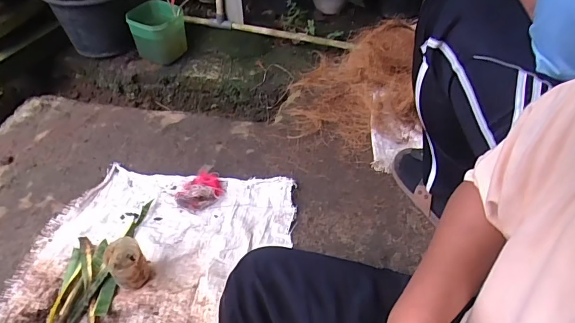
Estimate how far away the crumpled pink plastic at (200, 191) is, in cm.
96.5
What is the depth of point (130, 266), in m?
0.75
